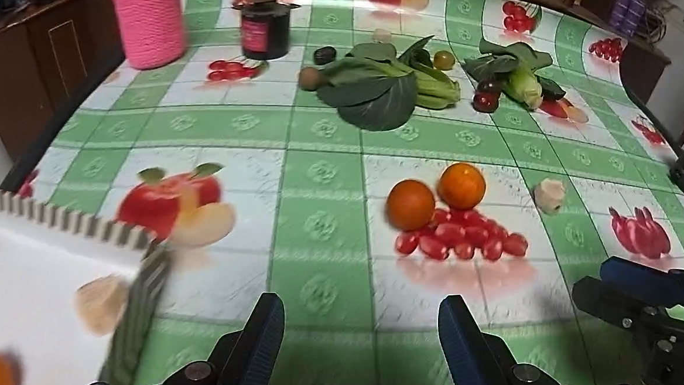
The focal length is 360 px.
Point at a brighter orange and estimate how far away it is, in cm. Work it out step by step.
Position in the image: (460, 187)
Opposite edges: (444, 171), (480, 201)
Apparent size = sqrt((480 - 444)**2 + (201 - 171)**2) = 47 px
Actual size ~ 3.3 cm
Depth = focal length * actual size / apparent size = 360 * 3.3 / 47 = 25.3 cm
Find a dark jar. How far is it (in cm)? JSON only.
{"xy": [264, 18], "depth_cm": 33.1}
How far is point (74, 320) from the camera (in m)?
0.153
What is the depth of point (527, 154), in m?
0.307
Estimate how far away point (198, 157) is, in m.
0.256
